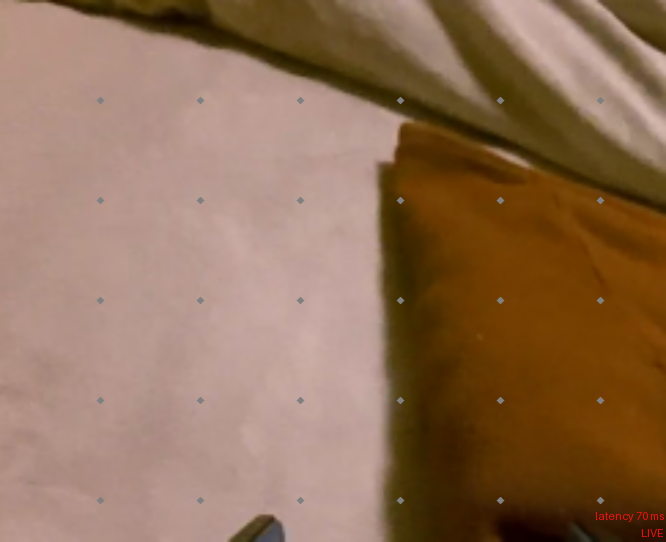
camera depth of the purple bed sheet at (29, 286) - 239 mm.
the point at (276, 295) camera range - 270 mm.
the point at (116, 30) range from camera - 407 mm.
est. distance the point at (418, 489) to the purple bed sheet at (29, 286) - 171 mm.
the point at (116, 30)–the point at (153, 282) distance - 241 mm.
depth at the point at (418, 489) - 216 mm.
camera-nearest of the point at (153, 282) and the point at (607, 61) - The point at (153, 282).
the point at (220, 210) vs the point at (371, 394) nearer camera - The point at (371, 394).
